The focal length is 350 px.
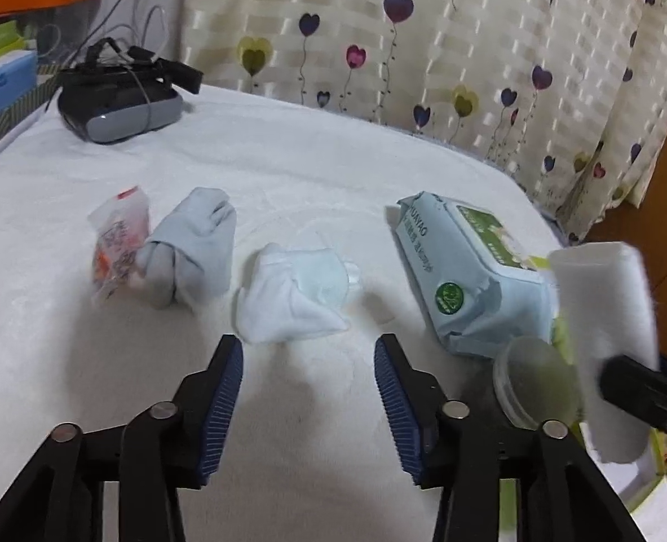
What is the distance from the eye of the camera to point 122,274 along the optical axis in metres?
0.173

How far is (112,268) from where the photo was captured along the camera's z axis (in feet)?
0.544

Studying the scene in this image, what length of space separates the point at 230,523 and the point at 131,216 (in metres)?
0.174

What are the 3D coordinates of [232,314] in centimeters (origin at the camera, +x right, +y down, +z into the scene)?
(-6.4, 2.8, 21.4)

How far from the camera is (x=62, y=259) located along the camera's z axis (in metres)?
0.189

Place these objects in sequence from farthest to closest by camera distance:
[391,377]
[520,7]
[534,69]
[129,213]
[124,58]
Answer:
[534,69] → [520,7] → [124,58] → [129,213] → [391,377]

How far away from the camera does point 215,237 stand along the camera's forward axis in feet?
0.650

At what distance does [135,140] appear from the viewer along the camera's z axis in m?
0.303

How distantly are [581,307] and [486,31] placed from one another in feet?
2.347

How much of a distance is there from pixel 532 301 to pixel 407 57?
57.3 centimetres

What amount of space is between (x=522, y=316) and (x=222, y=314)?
0.203 meters

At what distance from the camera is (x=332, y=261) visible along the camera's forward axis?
0.209 meters

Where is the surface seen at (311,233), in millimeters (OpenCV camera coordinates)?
(-18, -32, 290)

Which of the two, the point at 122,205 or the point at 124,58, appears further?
the point at 124,58

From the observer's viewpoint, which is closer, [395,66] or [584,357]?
[584,357]

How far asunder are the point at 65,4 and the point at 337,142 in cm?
55.4

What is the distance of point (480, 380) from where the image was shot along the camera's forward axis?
238mm

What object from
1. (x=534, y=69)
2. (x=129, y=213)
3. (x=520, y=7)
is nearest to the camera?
(x=129, y=213)

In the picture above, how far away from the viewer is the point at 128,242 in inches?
6.71

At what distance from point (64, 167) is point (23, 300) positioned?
158 millimetres

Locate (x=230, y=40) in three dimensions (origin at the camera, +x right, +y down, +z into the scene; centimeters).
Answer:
(-16.8, -38.8, 47.4)

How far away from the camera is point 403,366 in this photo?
3.96 inches
